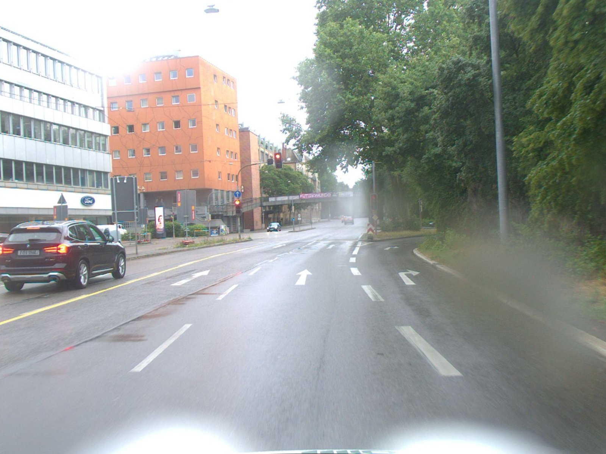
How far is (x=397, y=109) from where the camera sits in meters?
29.3

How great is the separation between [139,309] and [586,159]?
9.61 meters

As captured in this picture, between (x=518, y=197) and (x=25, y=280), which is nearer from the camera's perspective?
(x=25, y=280)

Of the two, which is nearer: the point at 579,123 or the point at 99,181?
the point at 579,123

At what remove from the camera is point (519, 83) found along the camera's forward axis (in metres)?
21.9

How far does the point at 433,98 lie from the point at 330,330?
17663mm

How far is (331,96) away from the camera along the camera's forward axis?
182 ft

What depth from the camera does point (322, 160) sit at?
59.0 m

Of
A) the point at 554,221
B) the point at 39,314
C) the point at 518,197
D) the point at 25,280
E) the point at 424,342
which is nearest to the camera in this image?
the point at 424,342

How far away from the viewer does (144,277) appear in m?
18.5

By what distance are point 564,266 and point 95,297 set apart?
10.3 m

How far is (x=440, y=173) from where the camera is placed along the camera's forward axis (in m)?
30.2

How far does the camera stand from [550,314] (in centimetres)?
1078

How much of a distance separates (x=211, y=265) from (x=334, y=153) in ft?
120

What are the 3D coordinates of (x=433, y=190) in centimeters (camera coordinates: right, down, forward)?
(681, -183, 3172)

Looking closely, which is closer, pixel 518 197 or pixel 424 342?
pixel 424 342

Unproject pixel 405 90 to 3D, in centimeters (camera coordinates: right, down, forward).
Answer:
(490, -621, 2906)

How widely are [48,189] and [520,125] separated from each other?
42.7m

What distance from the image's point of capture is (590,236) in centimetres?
1728

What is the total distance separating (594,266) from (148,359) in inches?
400

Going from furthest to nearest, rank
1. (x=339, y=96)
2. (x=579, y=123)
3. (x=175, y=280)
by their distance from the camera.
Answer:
(x=339, y=96), (x=175, y=280), (x=579, y=123)

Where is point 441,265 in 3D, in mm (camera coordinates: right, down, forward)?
(4605, 1234, 20245)

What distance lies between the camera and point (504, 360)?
22.5 ft
